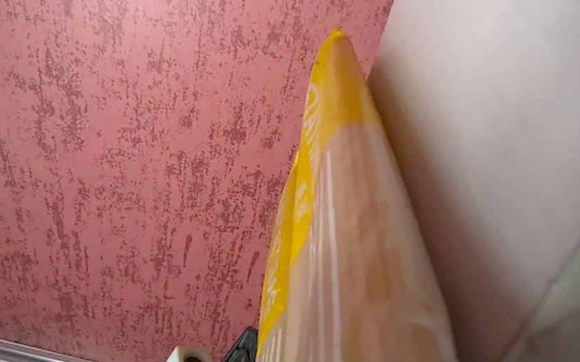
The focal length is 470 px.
Q1. How do point (156, 74) and point (25, 185) compare, which is closer to the camera?
A1. Point (156, 74)

Q2. From where the camera stands, is point (153, 144) or point (562, 255) closer?
A2. Point (562, 255)

Q3. So how far away from us is point (89, 137) in this picture?
A3. 20.6 inches

Q4. Is point (158, 175) nearer the camera than point (353, 22) is?
A4. No

Q5. Measure how far point (156, 74) and point (25, 185) are from each other.
A5. 9.7 inches

